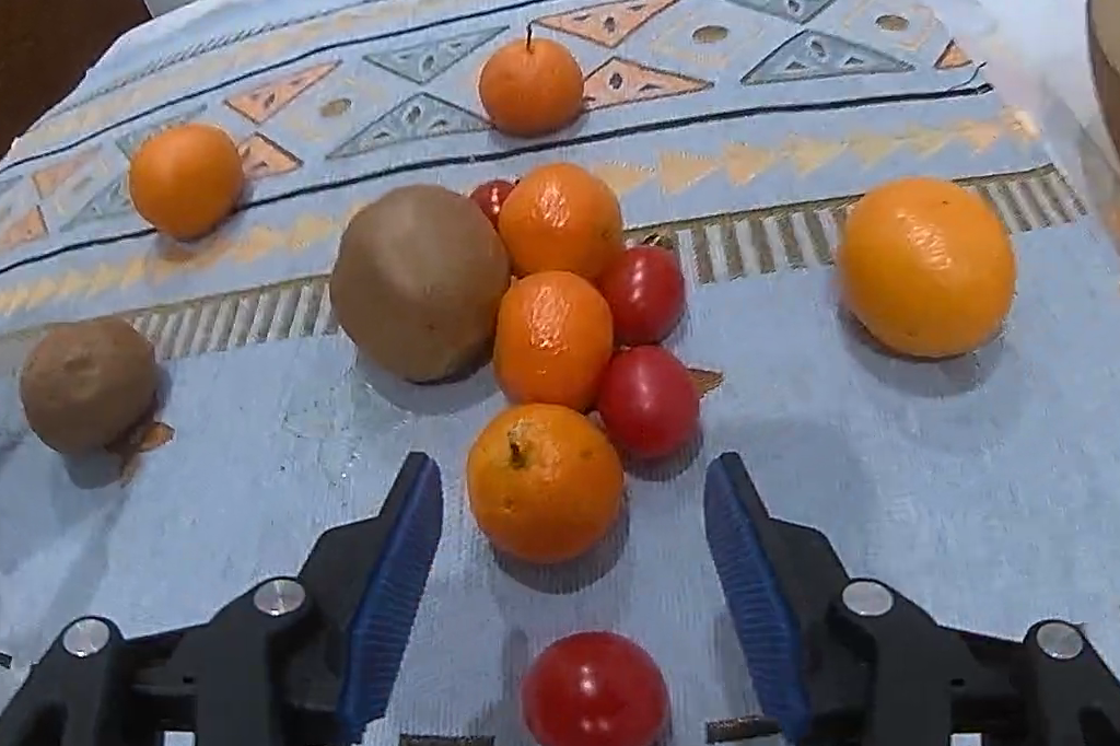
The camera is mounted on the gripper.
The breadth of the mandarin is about 1.6 in.
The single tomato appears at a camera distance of 5.0 in.
